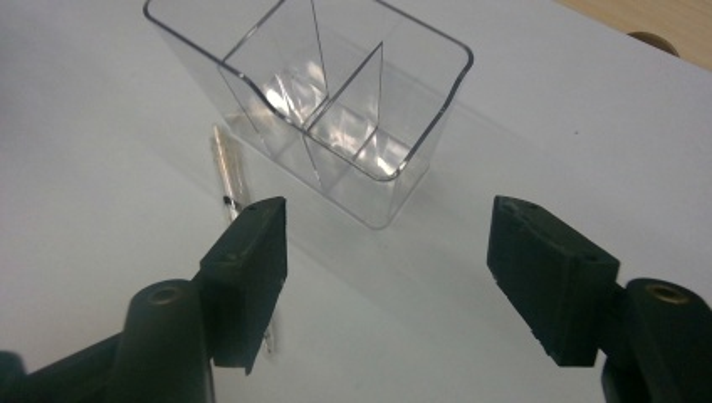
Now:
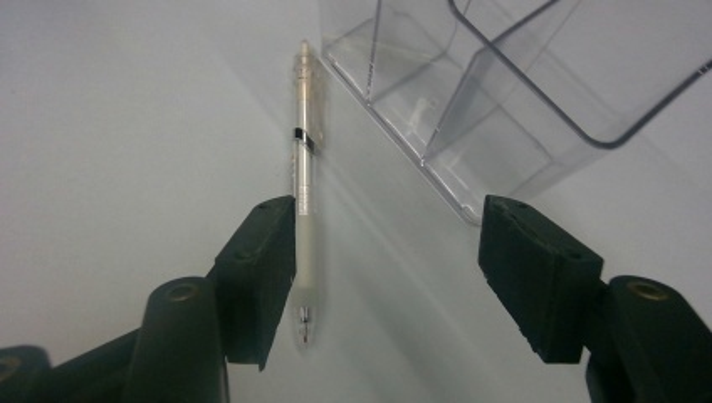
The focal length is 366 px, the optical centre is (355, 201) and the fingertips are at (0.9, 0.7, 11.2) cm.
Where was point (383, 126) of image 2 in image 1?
[290, 173]
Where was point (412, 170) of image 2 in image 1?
[321, 201]
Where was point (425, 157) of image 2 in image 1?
[325, 189]
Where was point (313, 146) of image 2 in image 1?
[240, 206]
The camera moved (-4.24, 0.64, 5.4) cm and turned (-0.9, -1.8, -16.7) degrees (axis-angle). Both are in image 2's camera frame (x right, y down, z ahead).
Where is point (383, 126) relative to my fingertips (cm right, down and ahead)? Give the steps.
Match in image 1: (290, 173)
Lens distortion: small
Corrected for the turn = (290, 173) rotated by (0.9, 1.8, 16.7) degrees = (313, 152)
Shift in x = 313 − 383 = -70 px
Pixels from centre = 313 − 355 = -42 px
Depth = (focal length × move right − pixels from centre × move ahead) / shift = (366 × (-4.24) − (-42) × 5.4) / (-70) = (-1551.84 − (-226.8)) / (-70) = -1325.04 / (-70) = 18.9 cm
Right of the camera = (x − centre x) × depth / focal length = (383 − 355) × 18.9 / 366 = 1.4 cm
Down from the camera = (y − centre y) × depth / focal length = (126 − 201) × 18.9 / 366 = -3.9 cm
From the fingertips = (right, down, depth) − fingertips = (1.4, -3.9, 18.9) − (0.9, 0.7, 11.2) = (0.5, -4.6, 7.7) cm
Between the fingers? no
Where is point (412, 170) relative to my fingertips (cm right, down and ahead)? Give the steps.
Match in image 1: (321, 201)
Lens distortion: small
Corrected for the turn = (321, 201) rotated by (0.9, 1.8, 16.7) degrees = (335, 187)
Shift in x = 335 − 412 = -77 px
Pixels from centre = 335 − 355 = -20 px
Depth = (focal length × move right − pixels from centre × move ahead) / shift = (366 × (-4.24) − (-20) × 5.4) / (-77) = (-1551.84 − (-108)) / (-77) = -1443.84 / (-77) = 18.8 cm
Right of the camera = (x − centre x) × depth / focal length = (412 − 355) × 18.8 / 366 = 2.9 cm
Down from the camera = (y − centre y) × depth / focal length = (170 − 201) × 18.8 / 366 = -1.6 cm
From the fingertips = (right, down, depth) − fingertips = (2.9, -1.6, 18.8) − (0.9, 0.7, 11.2) = (2.0, -2.3, 7.6) cm
Between the fingers? no
